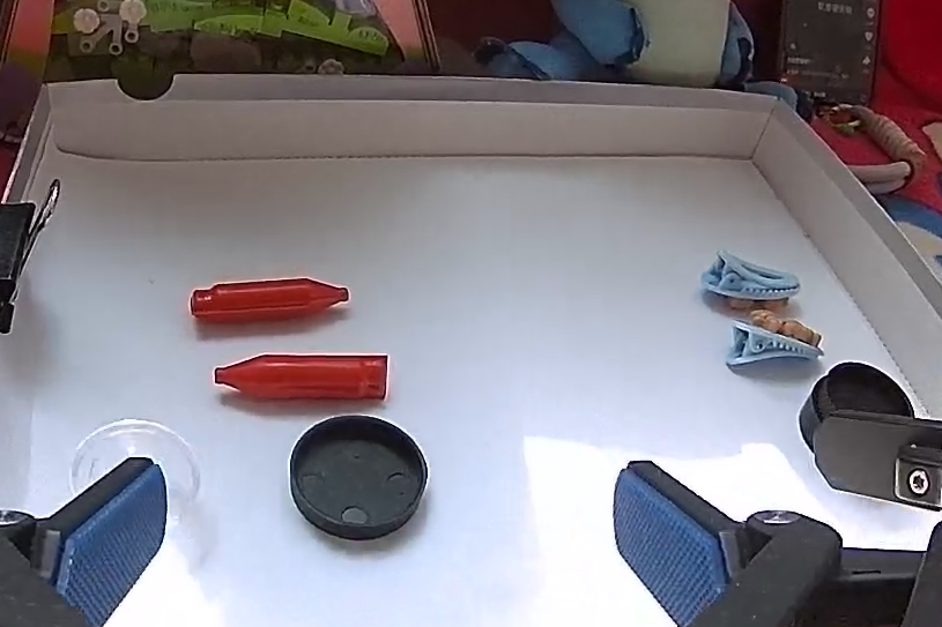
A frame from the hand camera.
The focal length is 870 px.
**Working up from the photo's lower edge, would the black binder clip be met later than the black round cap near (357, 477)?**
Yes.

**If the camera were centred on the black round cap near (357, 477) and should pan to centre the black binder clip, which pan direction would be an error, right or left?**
Right.

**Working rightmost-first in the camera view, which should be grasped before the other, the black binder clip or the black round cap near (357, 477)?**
The black round cap.

